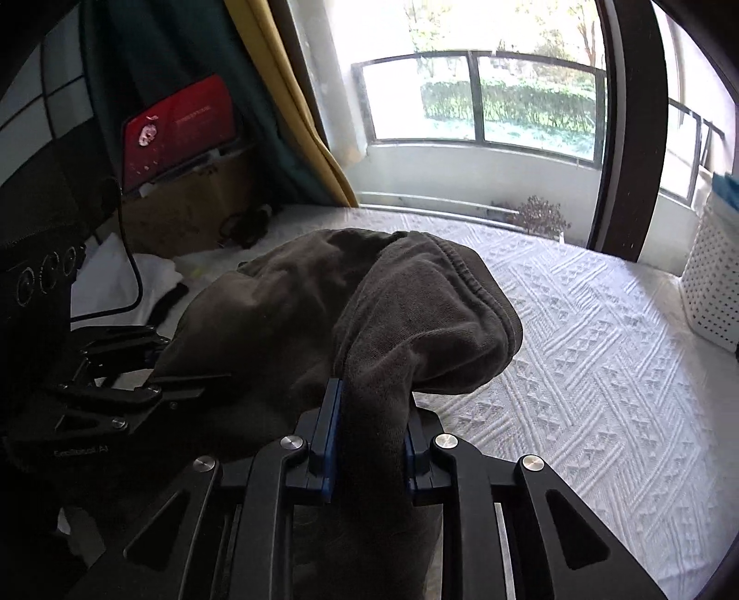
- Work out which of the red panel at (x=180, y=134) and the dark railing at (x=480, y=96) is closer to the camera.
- The red panel
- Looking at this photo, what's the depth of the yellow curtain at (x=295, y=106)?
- Around 27.7 centimeters
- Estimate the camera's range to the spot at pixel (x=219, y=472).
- Around 6.1 centimeters
